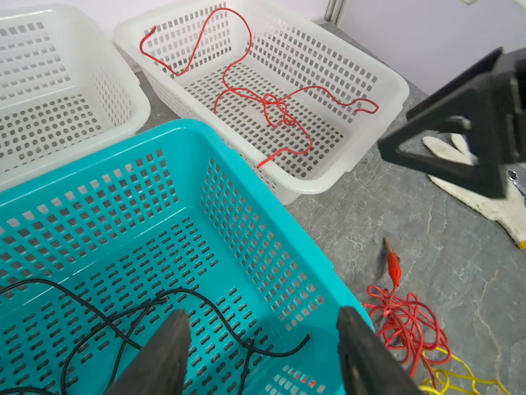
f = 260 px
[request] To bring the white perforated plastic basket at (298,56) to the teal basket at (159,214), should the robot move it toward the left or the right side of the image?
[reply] Left
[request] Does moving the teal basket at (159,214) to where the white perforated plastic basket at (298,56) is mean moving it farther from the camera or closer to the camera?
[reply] Farther
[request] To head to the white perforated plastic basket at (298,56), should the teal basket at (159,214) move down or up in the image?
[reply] Up
